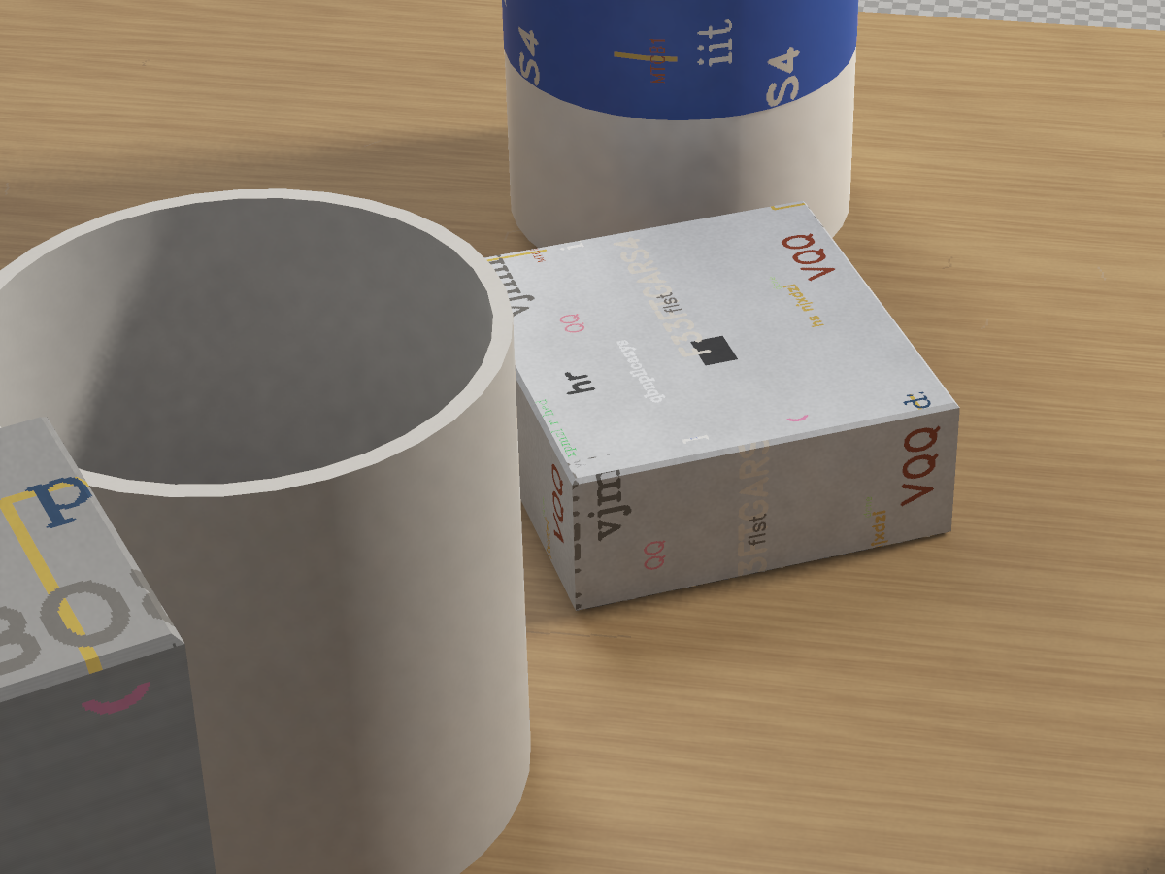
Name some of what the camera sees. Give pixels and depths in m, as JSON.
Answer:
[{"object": "box", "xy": [717, 406], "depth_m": 0.497}]

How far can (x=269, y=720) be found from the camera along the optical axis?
16.00 inches

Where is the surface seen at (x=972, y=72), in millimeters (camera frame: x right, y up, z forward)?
(94, 88, 663)

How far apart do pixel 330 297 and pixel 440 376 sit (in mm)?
23

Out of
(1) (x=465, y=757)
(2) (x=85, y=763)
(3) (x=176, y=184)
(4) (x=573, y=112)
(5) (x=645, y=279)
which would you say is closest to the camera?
(2) (x=85, y=763)

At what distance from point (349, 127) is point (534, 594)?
0.600 ft

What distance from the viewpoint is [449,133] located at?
643 mm

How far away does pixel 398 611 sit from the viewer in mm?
405

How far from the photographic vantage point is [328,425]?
47.4cm

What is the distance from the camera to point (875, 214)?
0.609 m

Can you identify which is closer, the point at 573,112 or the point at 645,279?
the point at 645,279

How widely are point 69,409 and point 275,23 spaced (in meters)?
0.258

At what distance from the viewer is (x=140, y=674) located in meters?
0.225

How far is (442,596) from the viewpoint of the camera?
0.410m

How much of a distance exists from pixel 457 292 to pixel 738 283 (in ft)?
0.346

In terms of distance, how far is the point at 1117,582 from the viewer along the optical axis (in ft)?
1.644

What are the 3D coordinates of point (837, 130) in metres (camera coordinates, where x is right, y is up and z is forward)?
(0.054, 0.065, 0.587)
